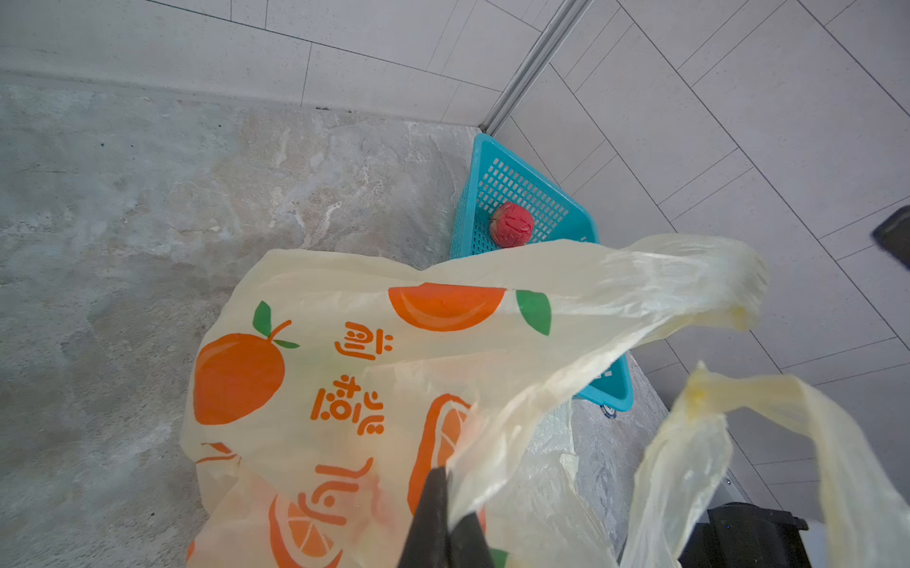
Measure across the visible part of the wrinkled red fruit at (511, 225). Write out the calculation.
True span ~ 7.7 cm
Edge pixels: (489, 225), (533, 225)
Span in the image = 533 - 489 = 44 px
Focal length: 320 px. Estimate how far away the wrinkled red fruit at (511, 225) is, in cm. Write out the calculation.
Depth = focal length * true span / span in the image = 320 * 7.7 / 44 = 56.0 cm
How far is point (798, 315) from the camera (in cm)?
51.8
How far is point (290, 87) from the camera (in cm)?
45.6
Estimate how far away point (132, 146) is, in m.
0.314
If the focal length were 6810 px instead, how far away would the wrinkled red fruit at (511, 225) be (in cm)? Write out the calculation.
Depth = focal length * true span / span in the image = 6810 * 7.7 / 44 = 1191.8 cm
